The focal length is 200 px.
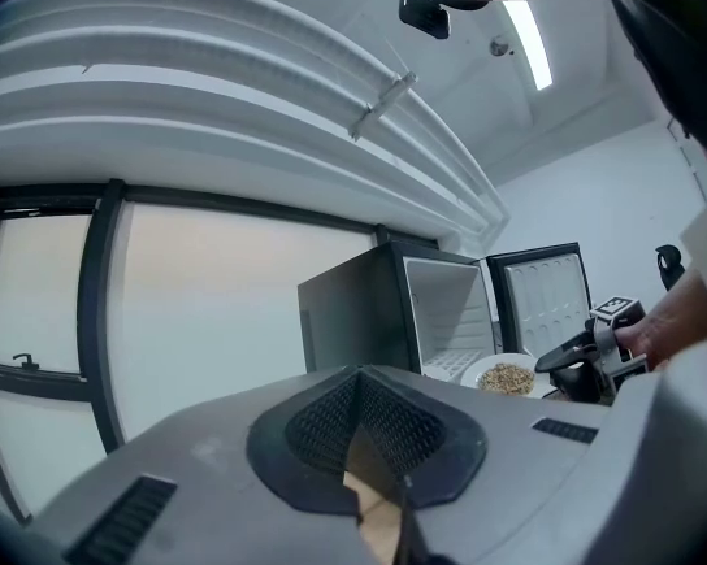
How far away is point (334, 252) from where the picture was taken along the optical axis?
124.4 centimetres

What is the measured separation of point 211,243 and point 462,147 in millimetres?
1530

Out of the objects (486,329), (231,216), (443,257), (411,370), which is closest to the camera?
(411,370)

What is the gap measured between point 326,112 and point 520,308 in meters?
1.041

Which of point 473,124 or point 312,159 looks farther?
point 473,124

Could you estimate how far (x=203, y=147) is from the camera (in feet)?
1.879

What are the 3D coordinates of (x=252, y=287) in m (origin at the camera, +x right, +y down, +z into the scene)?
(-0.487, 0.029, 0.894)

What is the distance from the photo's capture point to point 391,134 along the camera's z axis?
0.862 metres

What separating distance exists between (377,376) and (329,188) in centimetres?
106.2

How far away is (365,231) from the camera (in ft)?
4.780

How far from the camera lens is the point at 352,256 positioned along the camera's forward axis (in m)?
1.328

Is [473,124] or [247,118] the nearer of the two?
[247,118]

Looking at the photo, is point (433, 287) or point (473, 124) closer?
point (433, 287)

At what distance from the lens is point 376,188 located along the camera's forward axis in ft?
3.865

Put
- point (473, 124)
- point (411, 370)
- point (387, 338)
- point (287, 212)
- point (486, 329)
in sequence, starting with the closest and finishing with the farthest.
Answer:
point (411, 370)
point (387, 338)
point (486, 329)
point (287, 212)
point (473, 124)

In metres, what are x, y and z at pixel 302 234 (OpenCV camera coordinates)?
(-0.306, -0.285, 1.126)

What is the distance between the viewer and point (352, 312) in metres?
0.335

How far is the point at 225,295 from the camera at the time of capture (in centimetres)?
80.9

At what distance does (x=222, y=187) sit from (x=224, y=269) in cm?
40.2

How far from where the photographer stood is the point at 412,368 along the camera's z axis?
247 mm

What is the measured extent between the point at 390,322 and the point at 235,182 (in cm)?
95.8

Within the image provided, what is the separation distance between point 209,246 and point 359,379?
1001 mm

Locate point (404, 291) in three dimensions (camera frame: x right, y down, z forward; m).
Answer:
(0.071, 0.013, 0.266)
